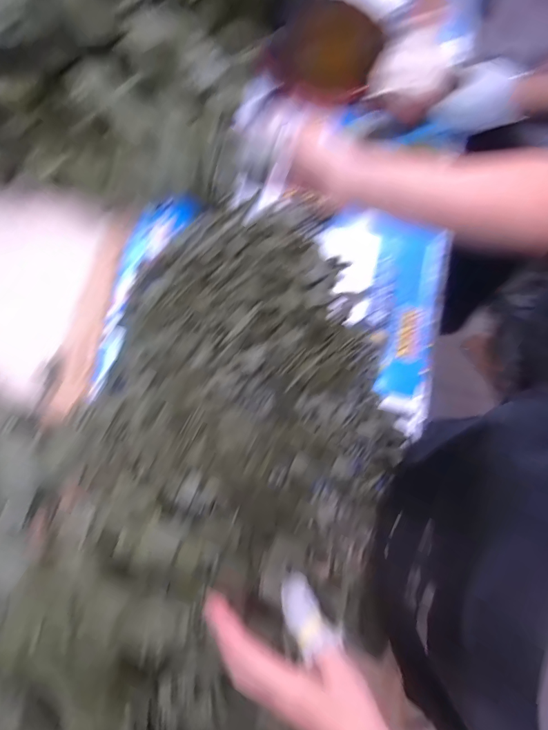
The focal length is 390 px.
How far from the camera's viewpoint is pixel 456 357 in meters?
1.34

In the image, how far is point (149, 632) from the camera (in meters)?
0.39

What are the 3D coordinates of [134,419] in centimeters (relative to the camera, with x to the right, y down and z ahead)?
(-18.6, 7.3, 52.4)

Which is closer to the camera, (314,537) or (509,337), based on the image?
(314,537)

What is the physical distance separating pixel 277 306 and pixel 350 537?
0.33 meters

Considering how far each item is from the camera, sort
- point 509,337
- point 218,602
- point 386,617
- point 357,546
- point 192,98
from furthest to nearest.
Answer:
point 509,337, point 192,98, point 357,546, point 386,617, point 218,602

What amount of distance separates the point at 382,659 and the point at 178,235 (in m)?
0.65

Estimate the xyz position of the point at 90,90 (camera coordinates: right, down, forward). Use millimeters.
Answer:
(-263, -393, 561)

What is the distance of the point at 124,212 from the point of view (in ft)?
2.17

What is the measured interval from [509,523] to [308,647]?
0.537 feet

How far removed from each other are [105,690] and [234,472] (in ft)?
0.82

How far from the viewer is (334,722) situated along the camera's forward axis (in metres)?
0.25

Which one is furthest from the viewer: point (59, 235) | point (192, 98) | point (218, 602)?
point (59, 235)

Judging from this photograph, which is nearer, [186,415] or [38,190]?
[186,415]

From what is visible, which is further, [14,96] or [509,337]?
[509,337]

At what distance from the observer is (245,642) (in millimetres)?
275

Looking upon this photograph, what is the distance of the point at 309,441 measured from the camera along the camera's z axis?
0.54m

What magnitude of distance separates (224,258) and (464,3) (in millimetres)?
860

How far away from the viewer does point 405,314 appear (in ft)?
2.03

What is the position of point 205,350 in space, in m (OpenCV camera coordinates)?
(-0.094, -0.020, 0.538)

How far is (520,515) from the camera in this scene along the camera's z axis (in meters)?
0.22

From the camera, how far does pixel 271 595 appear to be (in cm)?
43.8

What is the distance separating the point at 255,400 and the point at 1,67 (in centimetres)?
59.5
